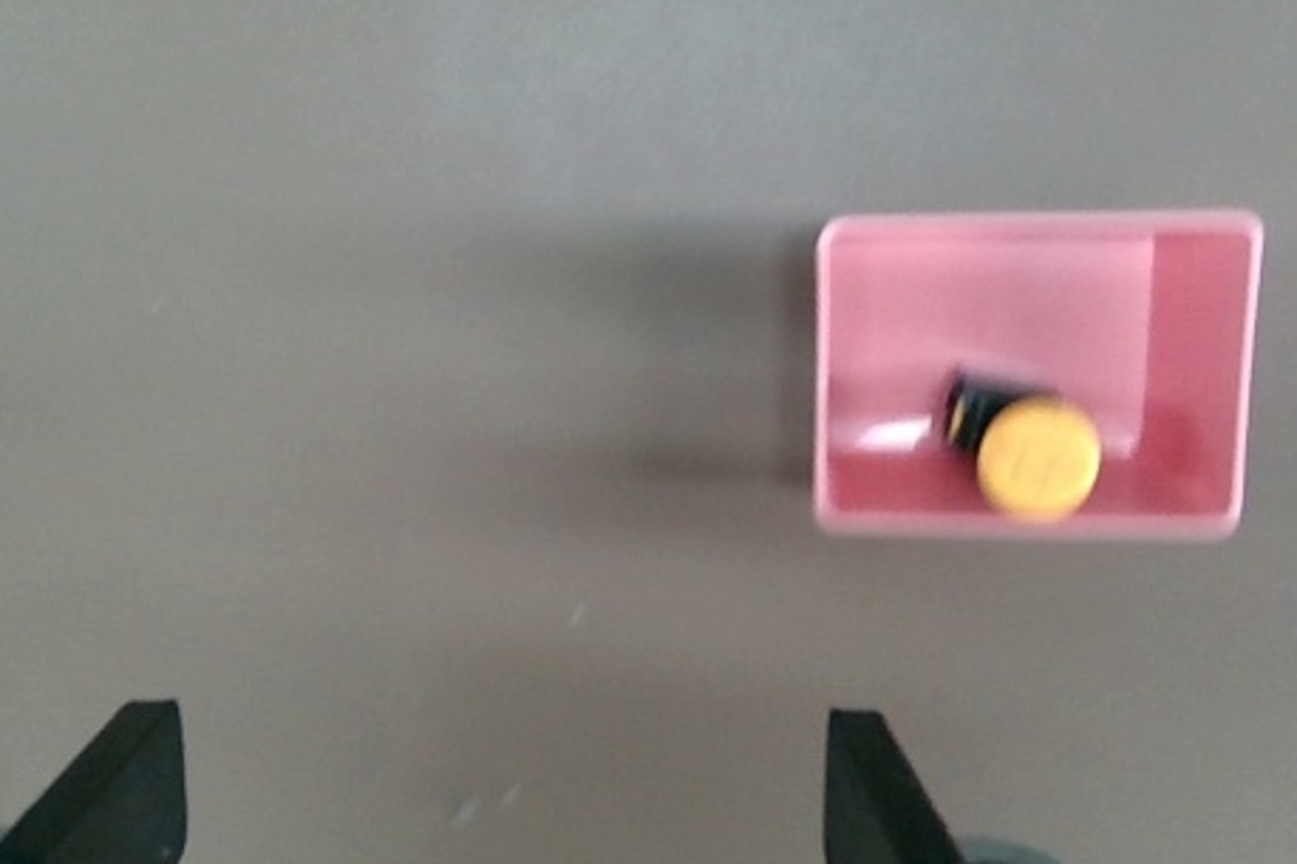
Side to side, the width of the yellow cap is about 4.0 centimetres.
